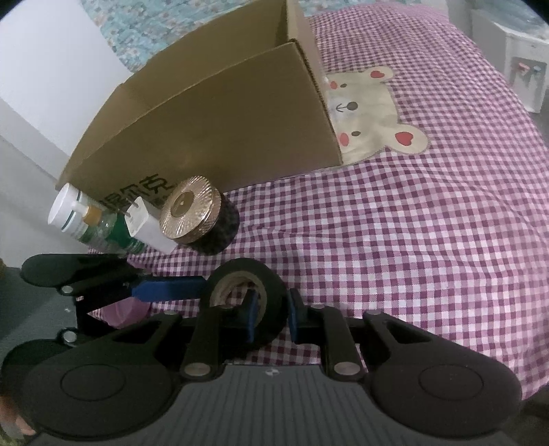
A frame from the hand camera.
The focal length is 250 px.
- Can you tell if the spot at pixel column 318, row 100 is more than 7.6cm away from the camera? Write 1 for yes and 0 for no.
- 1
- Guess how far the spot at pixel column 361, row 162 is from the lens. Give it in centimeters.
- 19cm
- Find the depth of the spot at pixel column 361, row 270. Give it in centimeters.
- 16cm
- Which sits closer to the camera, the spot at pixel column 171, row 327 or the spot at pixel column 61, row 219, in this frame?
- the spot at pixel column 171, row 327
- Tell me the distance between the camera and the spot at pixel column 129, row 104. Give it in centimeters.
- 33cm
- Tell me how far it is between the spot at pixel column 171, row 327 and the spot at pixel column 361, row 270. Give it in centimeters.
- 12cm
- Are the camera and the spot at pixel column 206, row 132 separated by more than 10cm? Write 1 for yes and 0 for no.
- 1
